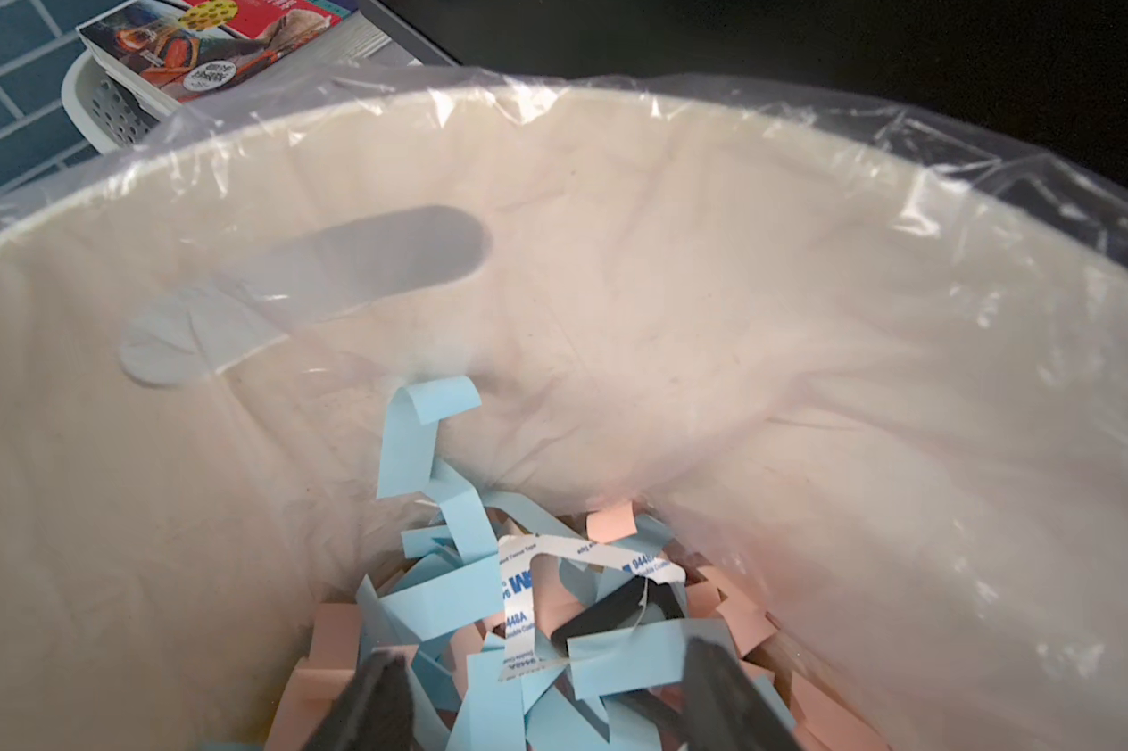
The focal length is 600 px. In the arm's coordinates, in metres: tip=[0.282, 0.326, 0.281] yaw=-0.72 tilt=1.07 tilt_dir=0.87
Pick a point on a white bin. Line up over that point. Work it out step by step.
White bin: at (36, 514)
Spot straight below the gripper: (541, 726)
Offset right in the image ≈ -0.109 m
Offset up in the image ≈ 0.029 m
Image right, in the arm's axes = (cos(yaw), sin(yaw)) = (cos(-0.72), sin(-0.72)) = (0.752, -0.659)
Image up, in the arm's axes = (-sin(yaw), cos(yaw)) = (0.659, 0.752)
Move = offset right × image right + offset up × image up = -0.109 × (0.752, -0.659) + 0.029 × (0.659, 0.752) = (-0.063, 0.094) m
Target = tip + move = (0.282, 0.326) + (-0.063, 0.094) = (0.219, 0.420) m
Length of the move = √((-0.063)² + 0.094²) = 0.113 m
Lined up before the move (within 0.02 m)? 0.113 ≥ 0.02, so no
